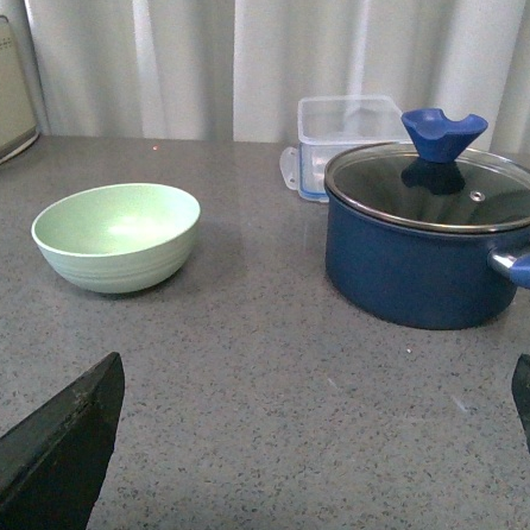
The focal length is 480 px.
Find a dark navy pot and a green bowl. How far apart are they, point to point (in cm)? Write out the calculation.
Dark navy pot: at (436, 237), depth ≈ 29.3 cm
Green bowl: at (117, 237), depth ≈ 43.2 cm
Gap in the image plane ≈ 24.3 cm
Depth gap = 43.2 - 29.3 = 13.9 cm
Total distance = √(gap in the image plane² + depth gap²) = √(24.3² + 13.9²) = 28.0 cm
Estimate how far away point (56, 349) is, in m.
0.33
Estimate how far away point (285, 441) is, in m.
0.26
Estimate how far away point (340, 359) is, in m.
0.32
